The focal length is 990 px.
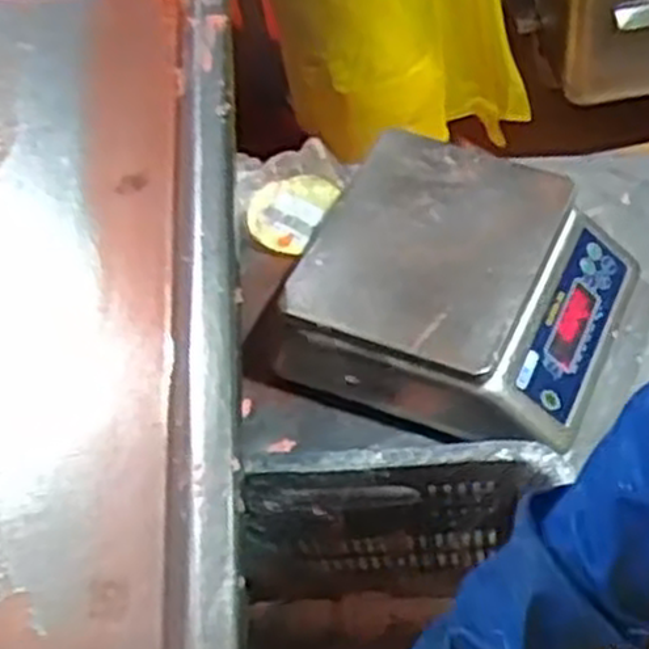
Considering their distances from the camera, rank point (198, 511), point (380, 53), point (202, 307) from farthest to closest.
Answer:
point (380, 53) > point (202, 307) > point (198, 511)

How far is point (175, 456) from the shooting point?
27.26 inches

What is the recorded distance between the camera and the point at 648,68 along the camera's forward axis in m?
1.653

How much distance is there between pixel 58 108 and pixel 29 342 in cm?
25.0

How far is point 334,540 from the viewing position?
0.874 metres

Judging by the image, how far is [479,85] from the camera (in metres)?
1.745

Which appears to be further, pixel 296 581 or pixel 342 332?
pixel 296 581

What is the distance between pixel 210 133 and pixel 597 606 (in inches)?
21.59

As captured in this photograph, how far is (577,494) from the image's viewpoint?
45.0cm

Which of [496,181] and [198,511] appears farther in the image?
[496,181]

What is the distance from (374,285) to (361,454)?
14.7 cm

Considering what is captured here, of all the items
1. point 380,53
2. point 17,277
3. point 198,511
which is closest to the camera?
point 198,511

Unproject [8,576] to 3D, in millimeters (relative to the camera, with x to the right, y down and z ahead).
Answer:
(-196, 161, 669)

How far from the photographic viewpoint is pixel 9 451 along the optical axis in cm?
72.6

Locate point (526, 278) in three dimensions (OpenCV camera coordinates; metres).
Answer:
(0.168, -0.038, 0.809)

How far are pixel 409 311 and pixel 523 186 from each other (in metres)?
0.172

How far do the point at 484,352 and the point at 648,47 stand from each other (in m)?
1.057

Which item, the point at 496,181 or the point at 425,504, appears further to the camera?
the point at 496,181

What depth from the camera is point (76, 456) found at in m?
0.719

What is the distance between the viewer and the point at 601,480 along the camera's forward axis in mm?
441

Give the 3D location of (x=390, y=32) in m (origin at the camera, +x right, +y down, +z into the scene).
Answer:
(0.106, -0.444, 1.552)

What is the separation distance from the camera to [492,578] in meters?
0.460

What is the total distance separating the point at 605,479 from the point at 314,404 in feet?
1.562
